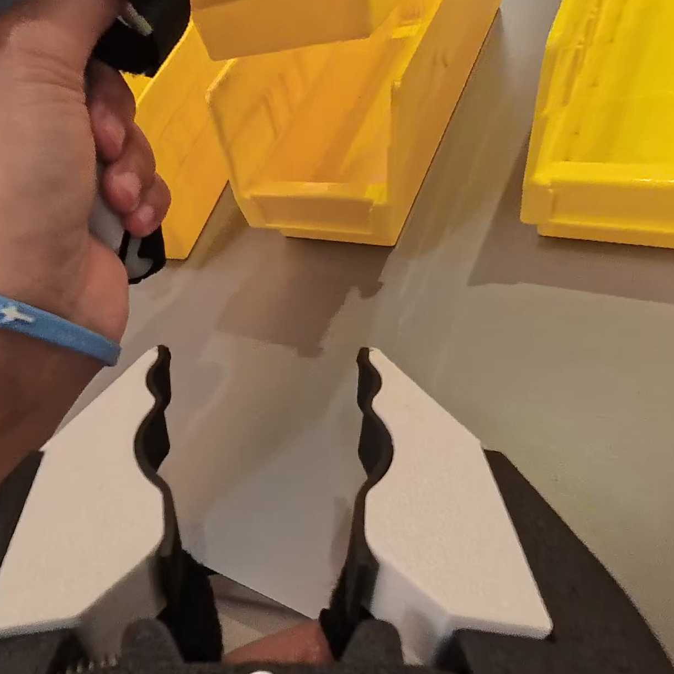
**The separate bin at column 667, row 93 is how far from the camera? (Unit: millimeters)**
322 millimeters

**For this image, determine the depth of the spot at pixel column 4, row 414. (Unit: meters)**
0.127 meters

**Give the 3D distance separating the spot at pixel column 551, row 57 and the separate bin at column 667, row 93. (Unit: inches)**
6.5 inches

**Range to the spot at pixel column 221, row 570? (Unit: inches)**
7.8 inches

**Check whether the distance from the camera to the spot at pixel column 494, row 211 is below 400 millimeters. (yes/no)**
yes

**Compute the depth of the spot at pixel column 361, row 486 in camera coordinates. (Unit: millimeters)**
210 millimeters

